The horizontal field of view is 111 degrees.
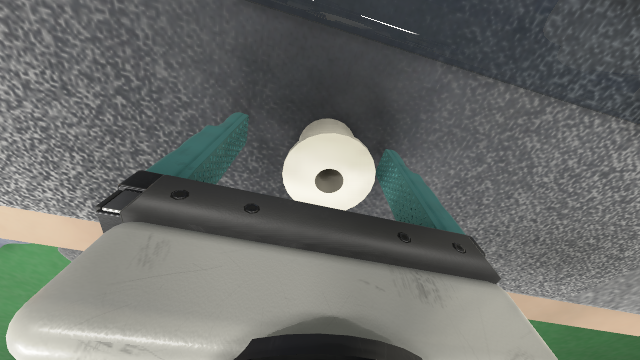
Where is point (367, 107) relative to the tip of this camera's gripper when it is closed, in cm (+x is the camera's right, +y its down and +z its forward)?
(4.3, -3.3, 0.4)

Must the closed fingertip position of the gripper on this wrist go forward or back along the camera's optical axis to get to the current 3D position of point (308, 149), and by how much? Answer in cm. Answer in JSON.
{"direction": "back", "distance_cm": 3.7}

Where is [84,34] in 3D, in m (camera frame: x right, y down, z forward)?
(-0.168, -0.104, 0.160)

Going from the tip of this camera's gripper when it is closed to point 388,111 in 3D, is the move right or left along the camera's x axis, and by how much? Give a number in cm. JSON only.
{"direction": "right", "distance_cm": 6.1}

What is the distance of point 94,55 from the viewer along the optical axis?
16.7 centimetres

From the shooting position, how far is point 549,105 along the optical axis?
187 mm

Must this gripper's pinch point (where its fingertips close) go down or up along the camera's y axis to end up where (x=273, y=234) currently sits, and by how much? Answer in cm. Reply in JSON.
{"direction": "down", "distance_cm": 4.3}

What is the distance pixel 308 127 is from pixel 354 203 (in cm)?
7.4

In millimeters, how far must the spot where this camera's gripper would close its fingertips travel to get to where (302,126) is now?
26

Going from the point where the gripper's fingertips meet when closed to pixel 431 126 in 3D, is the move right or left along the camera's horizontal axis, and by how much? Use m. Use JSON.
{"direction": "right", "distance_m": 0.101}

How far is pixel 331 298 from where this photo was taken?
1.94 inches

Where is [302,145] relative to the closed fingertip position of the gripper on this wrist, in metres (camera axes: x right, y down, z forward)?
(-0.008, 0.005, -0.038)

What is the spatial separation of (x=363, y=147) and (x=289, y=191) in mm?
62

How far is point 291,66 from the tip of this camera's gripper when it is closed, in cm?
6.3

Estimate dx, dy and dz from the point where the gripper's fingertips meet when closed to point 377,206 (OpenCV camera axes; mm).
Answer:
(65, 57, 60)

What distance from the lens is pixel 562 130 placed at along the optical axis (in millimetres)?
199

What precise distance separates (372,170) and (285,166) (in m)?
0.060

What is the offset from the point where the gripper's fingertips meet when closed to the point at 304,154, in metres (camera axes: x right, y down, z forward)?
(-0.007, 0.011, -0.036)

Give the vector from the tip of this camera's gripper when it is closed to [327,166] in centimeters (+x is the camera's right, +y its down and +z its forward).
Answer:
(0.8, 1.9, -3.4)

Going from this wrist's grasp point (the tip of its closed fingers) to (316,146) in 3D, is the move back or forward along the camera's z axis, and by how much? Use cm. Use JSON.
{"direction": "back", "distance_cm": 3.8}
